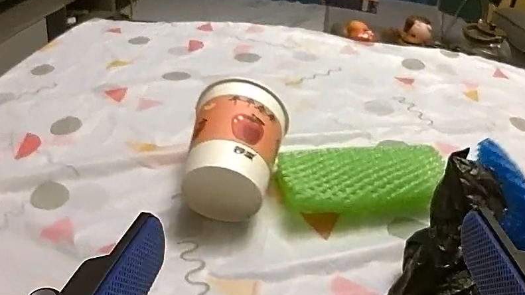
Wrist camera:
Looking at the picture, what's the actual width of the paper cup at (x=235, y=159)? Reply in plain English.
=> That'd be about 5.8 centimetres.
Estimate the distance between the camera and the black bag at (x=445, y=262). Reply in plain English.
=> The depth is 17.9 centimetres.
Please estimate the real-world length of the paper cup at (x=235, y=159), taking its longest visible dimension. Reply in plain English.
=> Probably 10.0 centimetres.
